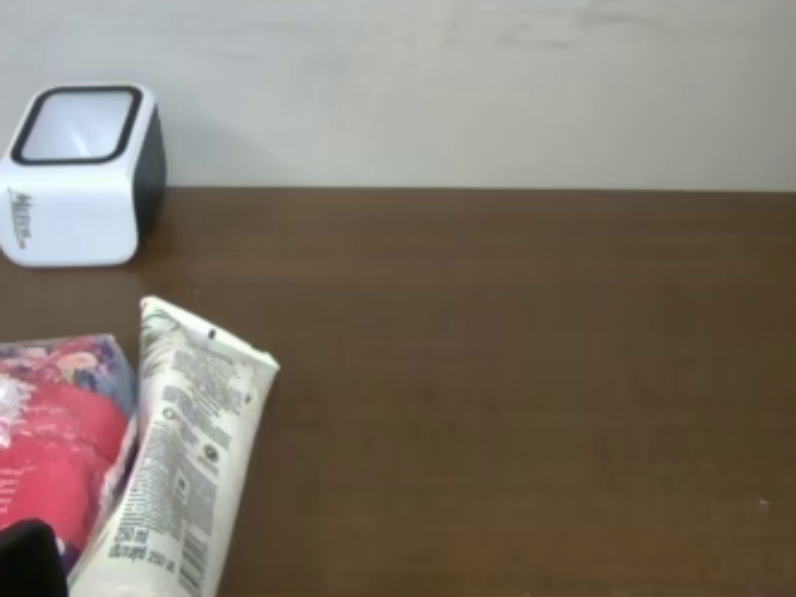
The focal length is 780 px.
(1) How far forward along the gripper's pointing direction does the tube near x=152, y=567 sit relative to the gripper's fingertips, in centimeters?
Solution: Approximately 10.8 cm
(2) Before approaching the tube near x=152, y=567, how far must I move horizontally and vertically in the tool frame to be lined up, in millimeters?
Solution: 91 mm to the left; 109 mm down
